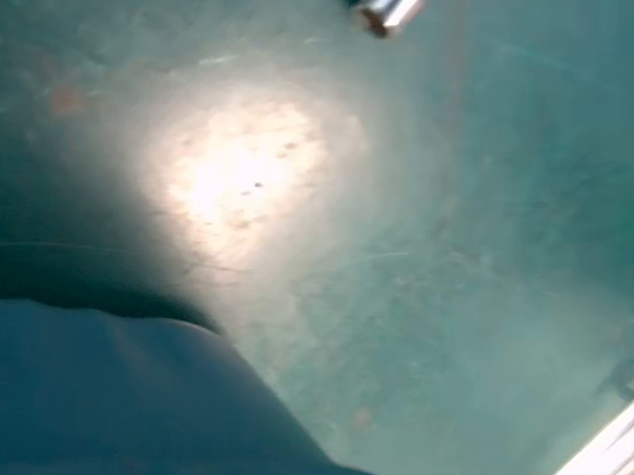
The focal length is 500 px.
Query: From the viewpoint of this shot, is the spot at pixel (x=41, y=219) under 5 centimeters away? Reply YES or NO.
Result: NO.
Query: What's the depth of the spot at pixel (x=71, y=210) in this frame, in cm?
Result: Roughly 10.2 centimeters.
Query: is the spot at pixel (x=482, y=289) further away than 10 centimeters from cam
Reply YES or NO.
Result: YES.
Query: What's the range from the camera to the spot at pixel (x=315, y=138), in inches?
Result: Roughly 5.1 inches.
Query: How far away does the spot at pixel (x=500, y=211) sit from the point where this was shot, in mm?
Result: Roughly 184 millimeters.
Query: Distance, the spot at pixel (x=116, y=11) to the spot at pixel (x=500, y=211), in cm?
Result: Roughly 14.0 centimeters.
